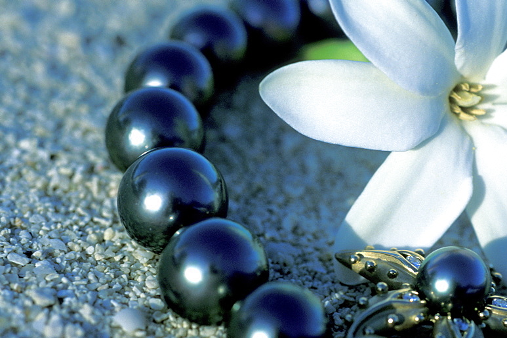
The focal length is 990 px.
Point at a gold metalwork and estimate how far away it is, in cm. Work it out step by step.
Position in the image: (384, 265)
Opposite edges: (335, 258), (418, 269)
Size in pixels = √((418 - 335)² + (269 - 258)²) = 84 px
Real size ≈ 1.1 cm
Distance = focal length · real size / size in pixels = 990 · 1.1 / 84 = 13.0 cm
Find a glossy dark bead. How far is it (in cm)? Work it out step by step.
Position in the image: (169, 195)
Opposite edges: (121, 218), (218, 171)
Size in pixels = √((218 - 121)² + (218 - 171)²) = 108 px
Real size ≈ 1.4 cm
Distance = focal length · real size / size in pixels = 990 · 1.4 / 108 = 12.8 cm
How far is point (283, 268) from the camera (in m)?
0.13
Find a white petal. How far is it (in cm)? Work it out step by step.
Position in the image: (350, 105)
Opposite edges: (260, 84), (438, 125)
Size in pixels = √((438 - 260)² + (125 - 84)²) = 183 px
Real size ≈ 2.4 cm
Distance = focal length · real size / size in pixels = 990 · 2.4 / 183 = 13.0 cm
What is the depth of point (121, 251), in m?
0.13
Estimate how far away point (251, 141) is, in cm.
15.8
